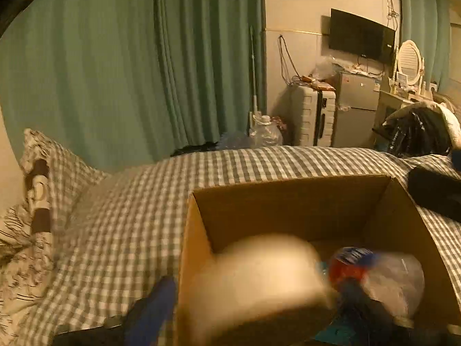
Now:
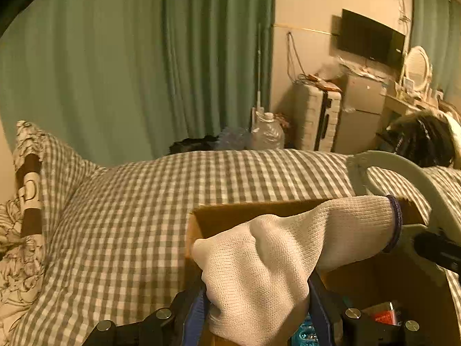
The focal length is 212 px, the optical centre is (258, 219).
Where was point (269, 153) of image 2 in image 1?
[264, 150]
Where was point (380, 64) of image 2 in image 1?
[373, 61]
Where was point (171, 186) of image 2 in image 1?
[172, 184]
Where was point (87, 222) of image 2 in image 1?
[93, 222]
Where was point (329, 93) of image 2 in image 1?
[324, 92]
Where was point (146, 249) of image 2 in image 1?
[150, 241]
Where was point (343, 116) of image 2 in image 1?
[339, 115]
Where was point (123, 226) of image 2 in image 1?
[128, 223]
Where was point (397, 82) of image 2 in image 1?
[390, 78]
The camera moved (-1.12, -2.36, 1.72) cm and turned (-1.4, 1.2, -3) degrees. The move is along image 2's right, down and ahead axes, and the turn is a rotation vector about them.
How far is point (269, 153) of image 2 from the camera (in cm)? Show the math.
Same point in image 1: (264, 150)
Lens distortion: small
With the camera's turn undone = (264, 150) rotated by (1.4, -1.2, 3) degrees = (263, 145)
Disparity in y = 145 - 153 = -8 px, too small to triangulate
Depth ~ 42.1 cm
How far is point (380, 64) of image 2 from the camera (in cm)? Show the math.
Same point in image 1: (373, 61)
Lens distortion: too large to triangulate
Depth ~ 136.0 cm
